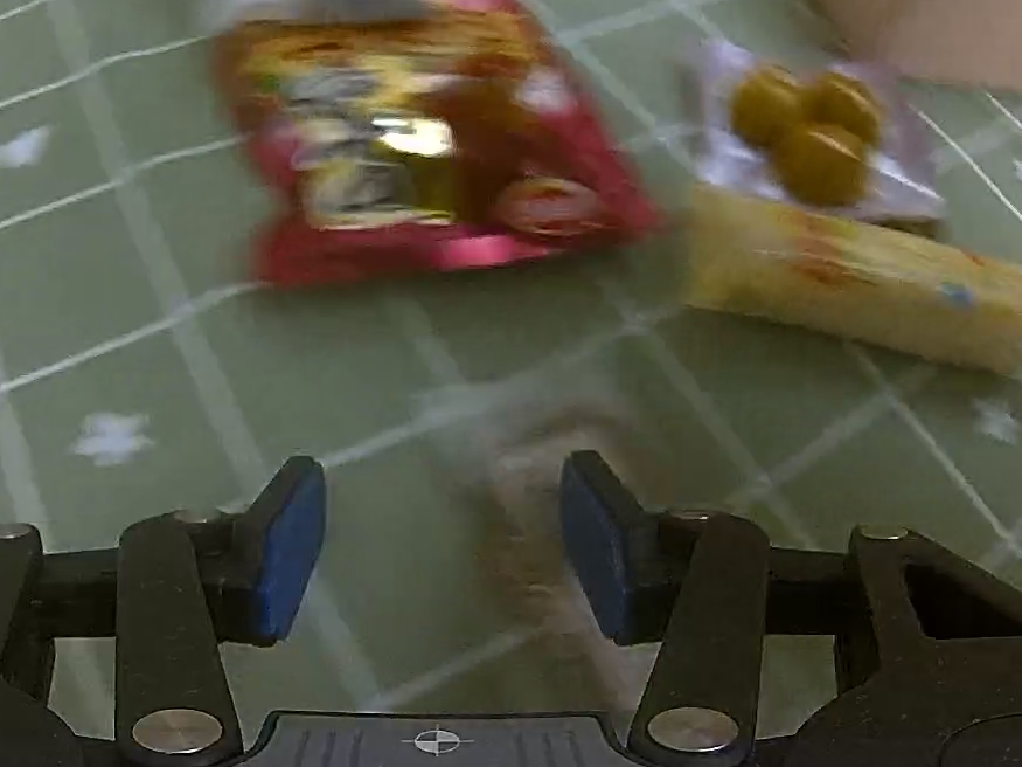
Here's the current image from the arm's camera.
**Turning the picture 90 degrees clockwise into portrait, which half would hold the green checked cloth seen at column 51, row 340, the bottom or top?**
Top

**If air were blown at the green checked cloth seen at column 51, row 340 from the photo's middle outward, which way would the green checked cloth seen at column 51, row 340 be pushed, left or right?**
Left

